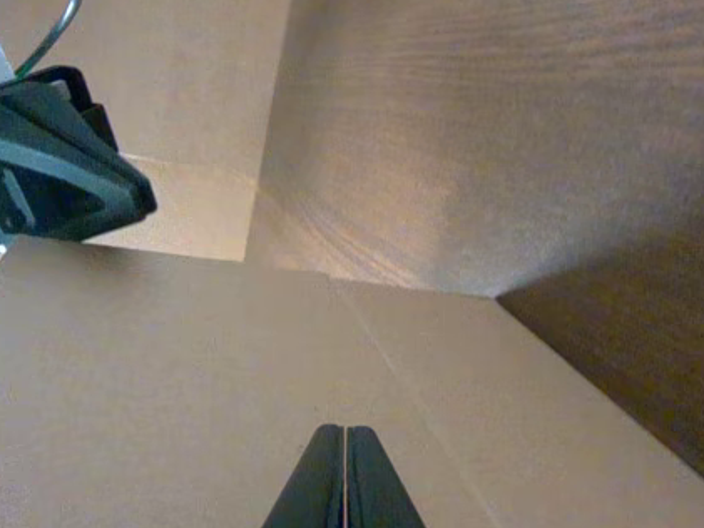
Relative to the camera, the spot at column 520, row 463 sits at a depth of 15.7 centimetres.
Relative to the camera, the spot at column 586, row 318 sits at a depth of 24.3 centimetres.
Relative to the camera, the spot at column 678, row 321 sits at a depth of 20.2 centimetres.
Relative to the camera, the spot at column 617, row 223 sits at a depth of 23.2 centimetres.
